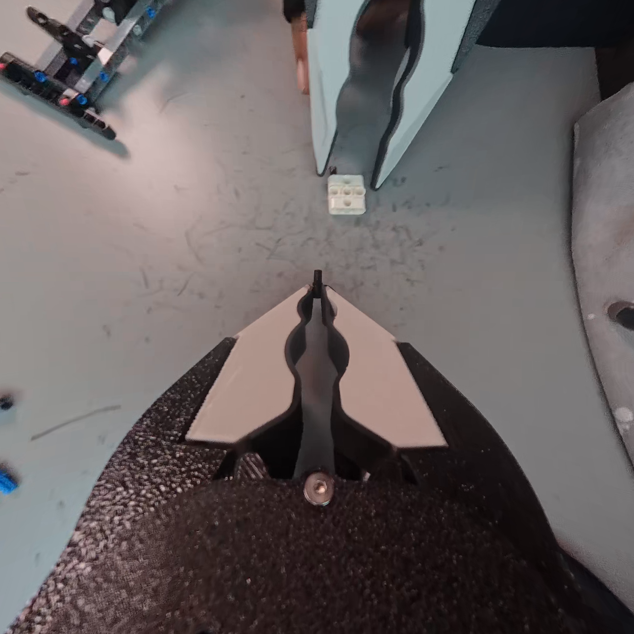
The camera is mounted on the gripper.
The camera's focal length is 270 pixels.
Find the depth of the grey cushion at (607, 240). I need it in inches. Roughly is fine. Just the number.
6

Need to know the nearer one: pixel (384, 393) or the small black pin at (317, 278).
pixel (384, 393)

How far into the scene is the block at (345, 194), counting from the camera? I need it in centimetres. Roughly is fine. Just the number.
17

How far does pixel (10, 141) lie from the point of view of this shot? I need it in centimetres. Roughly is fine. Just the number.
17

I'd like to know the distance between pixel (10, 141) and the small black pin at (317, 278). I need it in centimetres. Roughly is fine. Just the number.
22

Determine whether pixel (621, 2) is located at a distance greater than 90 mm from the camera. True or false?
True.

